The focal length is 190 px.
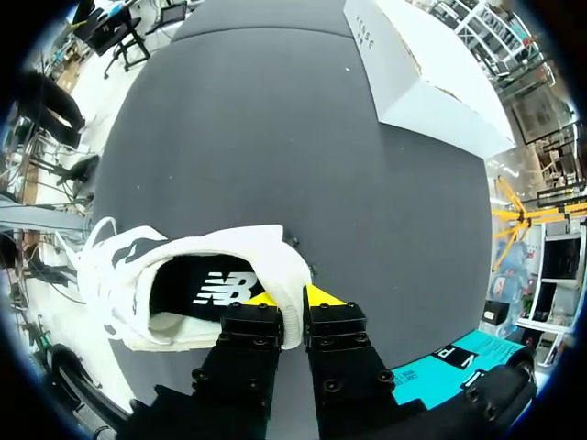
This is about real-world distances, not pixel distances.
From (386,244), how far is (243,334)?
18.9 centimetres

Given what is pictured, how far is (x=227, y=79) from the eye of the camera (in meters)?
0.209

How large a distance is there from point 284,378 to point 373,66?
43.9 centimetres

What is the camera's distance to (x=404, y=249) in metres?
0.208

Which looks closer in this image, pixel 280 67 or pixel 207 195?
pixel 207 195

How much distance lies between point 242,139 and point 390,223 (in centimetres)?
19.6

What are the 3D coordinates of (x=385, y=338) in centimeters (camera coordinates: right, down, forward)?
(11.8, 16.0, 19.6)

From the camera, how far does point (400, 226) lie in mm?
210

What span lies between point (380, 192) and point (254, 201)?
0.143 m

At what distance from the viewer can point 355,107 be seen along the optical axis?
0.220 m

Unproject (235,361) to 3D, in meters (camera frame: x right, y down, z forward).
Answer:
(-0.022, 0.053, 0.053)

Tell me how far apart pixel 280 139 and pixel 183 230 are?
14.7 cm

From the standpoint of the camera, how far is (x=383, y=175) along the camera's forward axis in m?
0.214

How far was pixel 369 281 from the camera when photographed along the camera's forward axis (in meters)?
0.201

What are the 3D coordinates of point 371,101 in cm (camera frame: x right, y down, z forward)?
(10.7, -16.2, 22.4)

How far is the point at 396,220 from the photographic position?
211mm

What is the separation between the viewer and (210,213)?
192 mm

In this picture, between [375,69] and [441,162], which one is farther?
[441,162]

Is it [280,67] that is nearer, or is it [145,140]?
[145,140]

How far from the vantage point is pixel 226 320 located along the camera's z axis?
0.070 metres

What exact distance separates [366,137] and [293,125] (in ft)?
0.298
